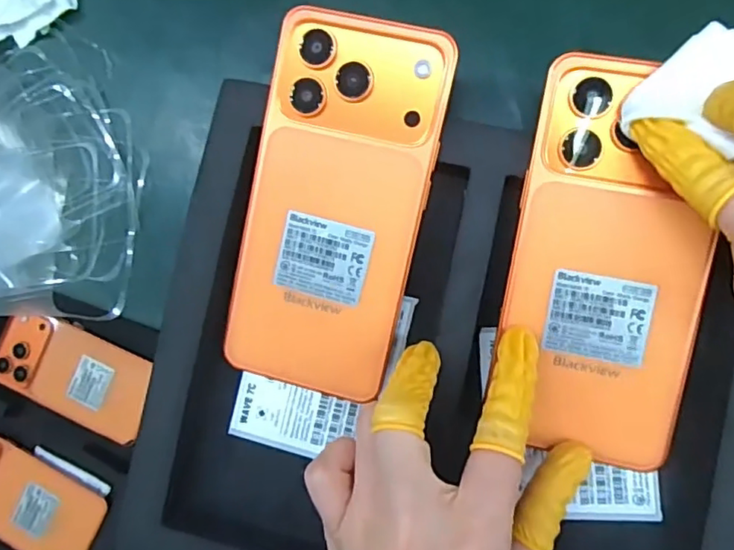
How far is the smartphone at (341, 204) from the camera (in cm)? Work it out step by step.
Opposite edges: (373, 17), (294, 386)
Physical size parallel to the image plane ≈ 16.5 cm
Apparent size = √((373 − 294)² + (386 − 17)²) = 377 px
Focal length ≈ 570 px
Distance = focal length × physical size ÷ apparent size = 570 × 16.5 ÷ 377 = 24.9 cm
